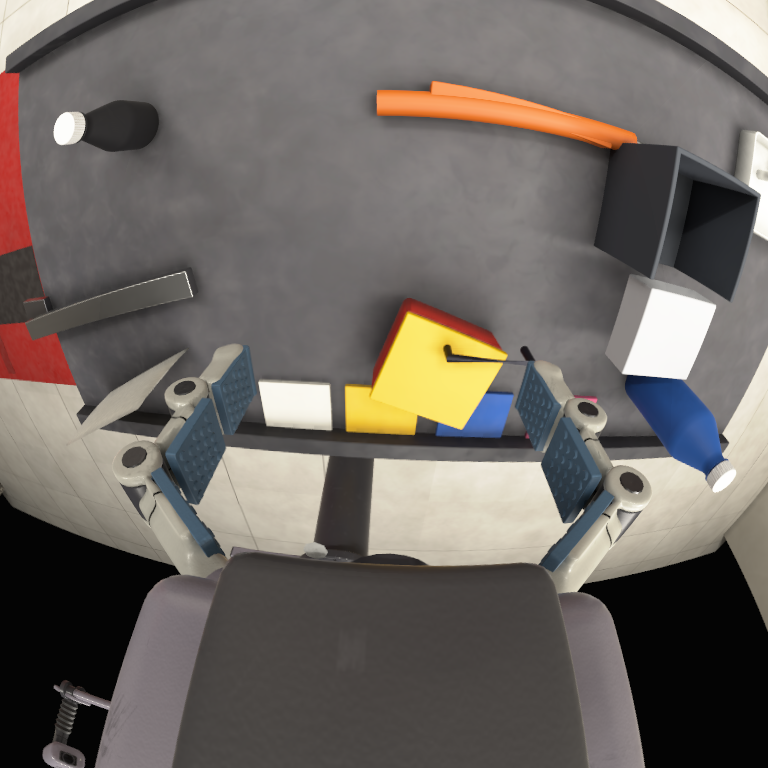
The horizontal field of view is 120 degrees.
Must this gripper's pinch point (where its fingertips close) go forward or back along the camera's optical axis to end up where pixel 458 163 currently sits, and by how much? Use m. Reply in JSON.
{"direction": "forward", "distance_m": 0.186}

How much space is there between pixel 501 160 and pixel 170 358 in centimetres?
49.2

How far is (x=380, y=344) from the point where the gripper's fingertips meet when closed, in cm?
31.4

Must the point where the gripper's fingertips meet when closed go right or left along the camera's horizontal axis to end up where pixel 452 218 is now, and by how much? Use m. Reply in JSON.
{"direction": "right", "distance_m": 0.072}

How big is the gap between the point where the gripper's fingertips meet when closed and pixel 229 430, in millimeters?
62

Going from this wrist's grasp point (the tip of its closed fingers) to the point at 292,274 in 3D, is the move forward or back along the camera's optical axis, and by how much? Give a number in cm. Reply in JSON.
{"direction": "forward", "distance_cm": 26.1}

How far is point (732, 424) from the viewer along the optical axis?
158.5 cm

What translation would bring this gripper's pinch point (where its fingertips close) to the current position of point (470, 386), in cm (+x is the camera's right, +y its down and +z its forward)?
(9.5, 0.6, 26.1)

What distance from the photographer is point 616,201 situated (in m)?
0.304

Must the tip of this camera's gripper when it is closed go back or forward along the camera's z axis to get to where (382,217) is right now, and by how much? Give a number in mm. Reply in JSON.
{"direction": "forward", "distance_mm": 223}

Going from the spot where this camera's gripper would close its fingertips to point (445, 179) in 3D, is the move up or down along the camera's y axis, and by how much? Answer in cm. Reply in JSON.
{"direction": "up", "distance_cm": 20.9}

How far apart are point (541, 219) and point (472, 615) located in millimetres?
421

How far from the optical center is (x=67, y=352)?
18.27 inches

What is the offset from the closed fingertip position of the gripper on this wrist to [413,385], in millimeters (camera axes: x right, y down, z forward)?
(31, 5, 262)

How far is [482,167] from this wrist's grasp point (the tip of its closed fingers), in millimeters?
308

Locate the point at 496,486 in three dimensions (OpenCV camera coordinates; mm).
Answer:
(596, 543, 1829)

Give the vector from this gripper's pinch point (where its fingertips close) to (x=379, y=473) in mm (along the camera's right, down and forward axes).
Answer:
(-24, 447, 1640)

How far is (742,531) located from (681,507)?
1418 millimetres

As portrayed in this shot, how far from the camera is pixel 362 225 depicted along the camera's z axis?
369 millimetres

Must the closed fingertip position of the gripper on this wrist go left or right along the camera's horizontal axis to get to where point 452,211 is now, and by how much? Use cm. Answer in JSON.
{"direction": "right", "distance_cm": 7.2}
